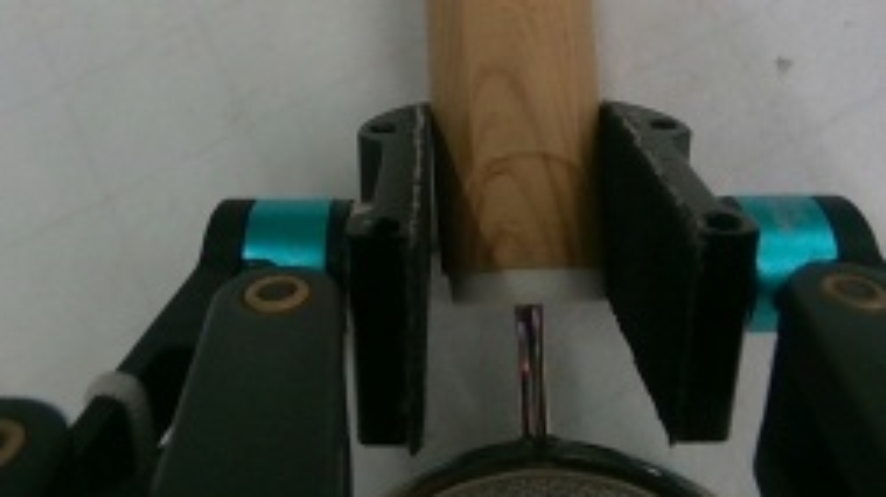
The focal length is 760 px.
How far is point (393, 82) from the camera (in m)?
0.117
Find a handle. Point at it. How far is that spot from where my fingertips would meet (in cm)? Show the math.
Where the fingertips would meet: pixel (496, 183), depth: about 11.2 cm
Handle: pixel (513, 64), depth: about 8.7 cm
Forward = object depth - fingertip depth = 8.7 - 11.2 = -2.5 cm
Right of the fingertips: about 0.0 cm
Down from the fingertips: about -1.5 cm
Distance = sqrt(forward^2 + right^2 + down^2) = sqrt((-2.5)^2 + 0.0^2 + (-1.5)^2) = 2.9 cm
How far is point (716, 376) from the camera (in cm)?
6.8
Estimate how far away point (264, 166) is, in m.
0.114
